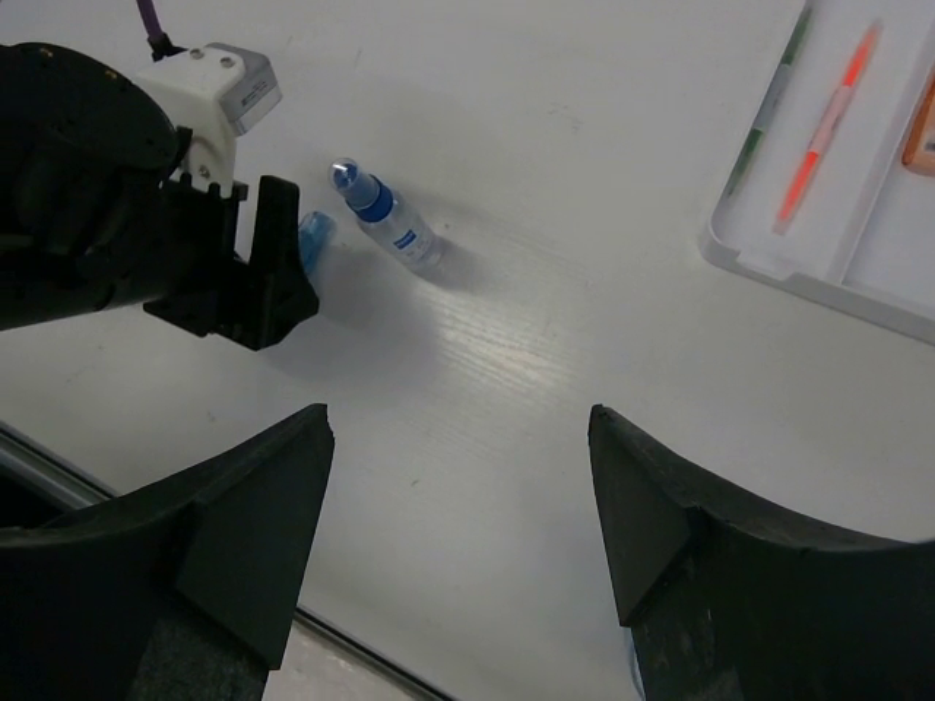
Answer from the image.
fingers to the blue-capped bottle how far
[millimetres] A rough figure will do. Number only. 199
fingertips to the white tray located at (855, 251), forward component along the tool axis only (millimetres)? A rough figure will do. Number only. 188
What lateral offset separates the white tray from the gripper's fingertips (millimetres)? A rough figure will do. 234 to the right
